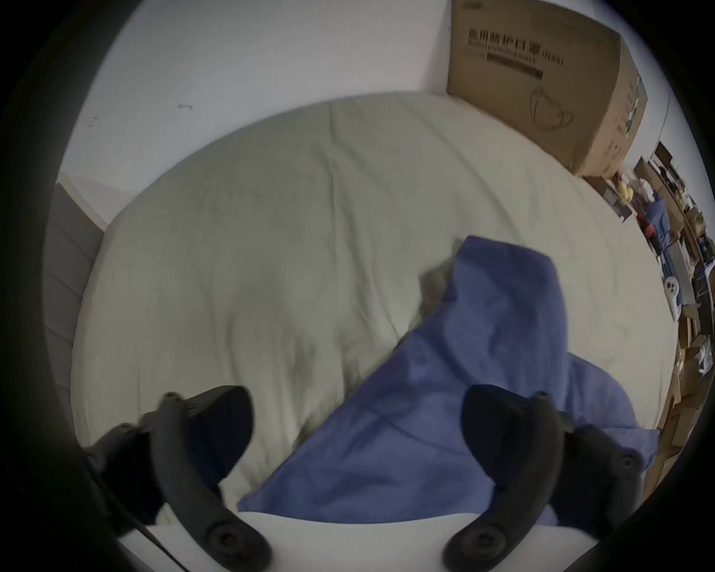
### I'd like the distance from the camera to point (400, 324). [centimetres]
approx. 16.8 centimeters

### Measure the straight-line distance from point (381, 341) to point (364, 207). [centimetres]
approx. 15.1 centimeters

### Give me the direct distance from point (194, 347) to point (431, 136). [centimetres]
approx. 48.2 centimeters

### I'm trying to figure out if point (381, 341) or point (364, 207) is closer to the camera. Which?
point (381, 341)

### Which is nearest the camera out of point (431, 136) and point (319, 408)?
point (319, 408)

